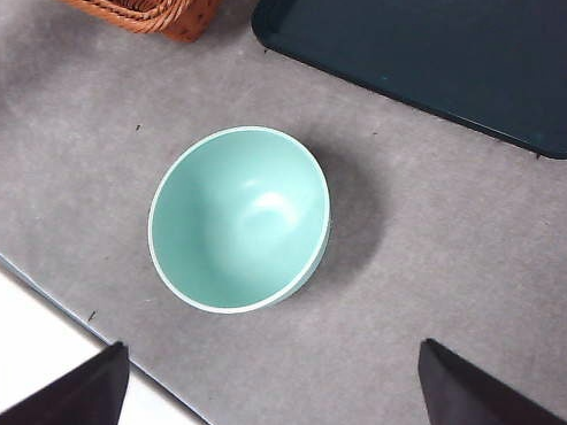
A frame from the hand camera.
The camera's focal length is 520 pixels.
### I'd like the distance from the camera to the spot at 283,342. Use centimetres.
33.8 centimetres.

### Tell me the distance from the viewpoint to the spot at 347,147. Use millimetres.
369 millimetres.

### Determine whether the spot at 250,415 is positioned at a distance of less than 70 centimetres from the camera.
Yep.

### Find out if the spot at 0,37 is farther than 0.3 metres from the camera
Yep.

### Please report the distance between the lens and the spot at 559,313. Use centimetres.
29.5 centimetres.

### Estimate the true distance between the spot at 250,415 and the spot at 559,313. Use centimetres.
19.5 centimetres.

